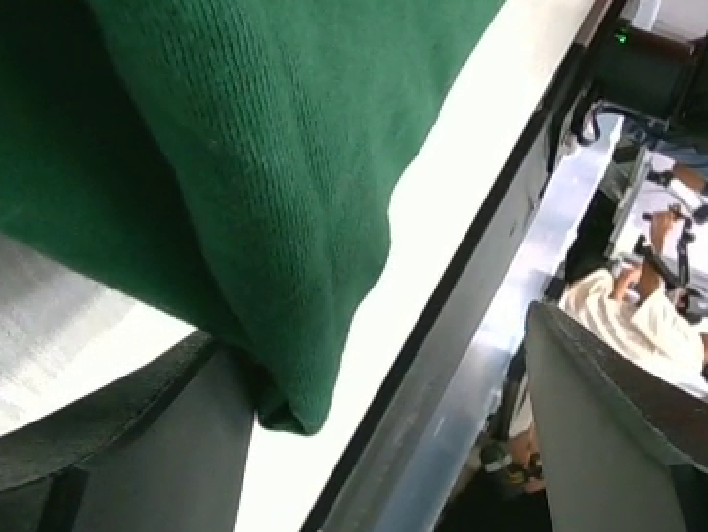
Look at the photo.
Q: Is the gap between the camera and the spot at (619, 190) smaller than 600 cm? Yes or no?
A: yes
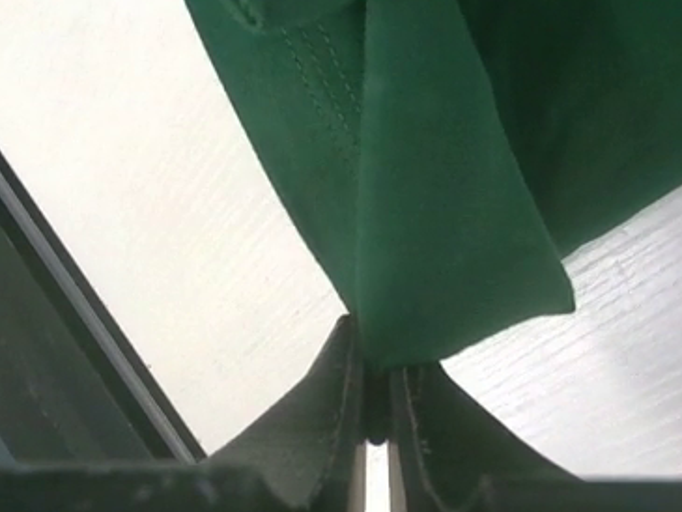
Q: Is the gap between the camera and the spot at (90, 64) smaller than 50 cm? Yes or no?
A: yes
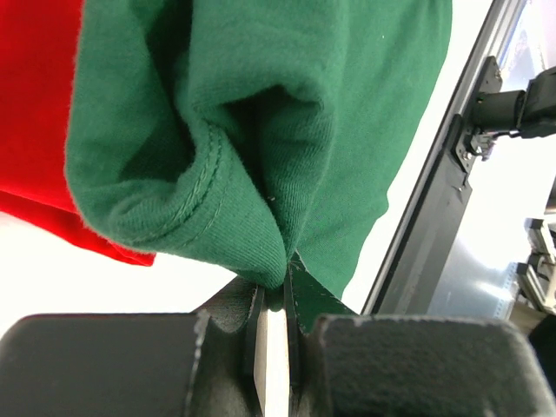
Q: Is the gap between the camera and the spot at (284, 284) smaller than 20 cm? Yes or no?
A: yes
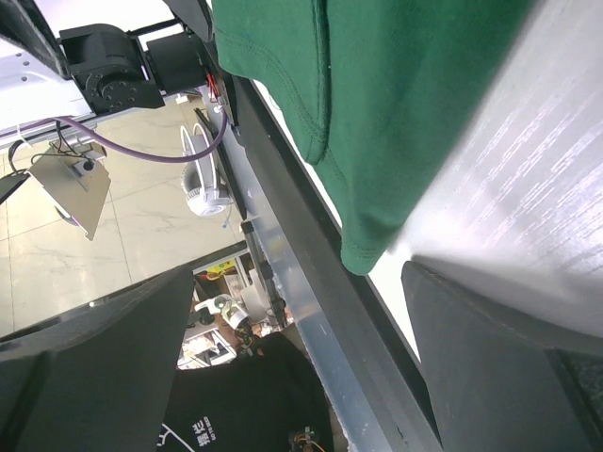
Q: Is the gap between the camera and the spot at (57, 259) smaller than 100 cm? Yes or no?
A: no
